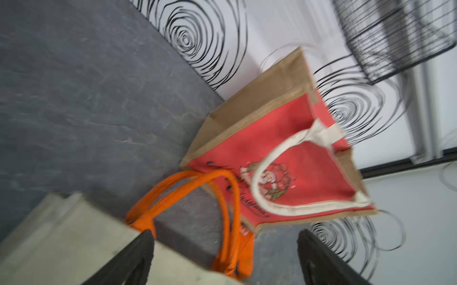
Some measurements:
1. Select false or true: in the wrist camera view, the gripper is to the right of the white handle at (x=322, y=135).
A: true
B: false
B
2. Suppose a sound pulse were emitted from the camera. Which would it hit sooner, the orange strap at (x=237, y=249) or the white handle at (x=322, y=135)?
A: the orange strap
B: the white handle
B
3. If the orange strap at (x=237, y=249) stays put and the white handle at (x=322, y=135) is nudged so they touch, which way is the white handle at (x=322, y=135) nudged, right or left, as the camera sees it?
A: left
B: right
A
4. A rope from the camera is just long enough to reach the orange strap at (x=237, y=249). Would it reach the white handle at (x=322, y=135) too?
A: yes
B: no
A
